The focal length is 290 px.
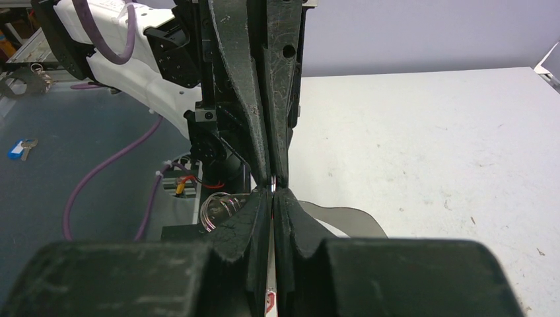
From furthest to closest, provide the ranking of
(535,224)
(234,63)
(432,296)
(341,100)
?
1. (341,100)
2. (535,224)
3. (234,63)
4. (432,296)

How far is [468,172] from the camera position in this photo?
0.51m

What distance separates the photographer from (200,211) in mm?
447

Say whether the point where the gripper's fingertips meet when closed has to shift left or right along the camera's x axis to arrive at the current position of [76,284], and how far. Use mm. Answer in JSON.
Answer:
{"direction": "left", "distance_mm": 19}

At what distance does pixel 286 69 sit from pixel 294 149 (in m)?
0.38

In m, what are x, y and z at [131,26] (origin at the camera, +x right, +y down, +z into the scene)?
(-0.165, -0.148, 0.320)

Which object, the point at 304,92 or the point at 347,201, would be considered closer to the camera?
the point at 347,201

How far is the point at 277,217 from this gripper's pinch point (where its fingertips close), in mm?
35

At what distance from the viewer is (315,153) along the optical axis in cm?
53.3

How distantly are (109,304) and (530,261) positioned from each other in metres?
0.55

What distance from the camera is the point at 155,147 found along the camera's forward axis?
539 millimetres

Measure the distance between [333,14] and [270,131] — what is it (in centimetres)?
53.4

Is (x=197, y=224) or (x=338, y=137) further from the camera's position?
(x=338, y=137)

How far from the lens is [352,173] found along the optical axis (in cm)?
50.3

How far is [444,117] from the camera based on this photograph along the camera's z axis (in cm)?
59.7

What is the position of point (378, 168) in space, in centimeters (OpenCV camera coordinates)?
(17.9, 1.8, 51.1)

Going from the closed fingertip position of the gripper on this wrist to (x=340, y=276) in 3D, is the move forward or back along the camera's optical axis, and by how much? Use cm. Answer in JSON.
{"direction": "back", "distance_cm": 11.7}

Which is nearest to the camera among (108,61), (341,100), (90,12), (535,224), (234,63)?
(234,63)

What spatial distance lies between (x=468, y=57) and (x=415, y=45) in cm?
15.5

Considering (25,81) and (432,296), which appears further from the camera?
(25,81)

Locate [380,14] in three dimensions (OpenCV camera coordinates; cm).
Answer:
(21.7, -30.2, 60.0)

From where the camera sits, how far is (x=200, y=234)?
1.393ft

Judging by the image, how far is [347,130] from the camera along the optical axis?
57.1 cm

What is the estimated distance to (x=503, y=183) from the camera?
490mm

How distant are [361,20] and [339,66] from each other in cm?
11.4

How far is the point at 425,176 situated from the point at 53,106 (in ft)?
2.52

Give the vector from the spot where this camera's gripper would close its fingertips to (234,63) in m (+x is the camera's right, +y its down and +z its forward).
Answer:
(-0.021, -0.071, 0.010)
